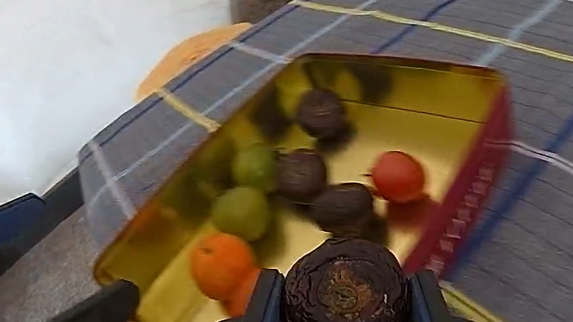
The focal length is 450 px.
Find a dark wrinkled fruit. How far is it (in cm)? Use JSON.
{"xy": [346, 299], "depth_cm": 11.0}
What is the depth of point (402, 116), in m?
0.331
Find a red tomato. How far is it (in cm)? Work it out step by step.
Pixel: (398, 177)
Opposite edges: (371, 177), (425, 177)
Size in the image = 425 − 371 = 54 px
Actual size ≈ 3.2 cm
Depth = focal length × actual size ÷ size in the image = 450 × 3.2 ÷ 54 = 26.7 cm
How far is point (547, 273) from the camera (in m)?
0.208
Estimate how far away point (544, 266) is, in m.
0.211
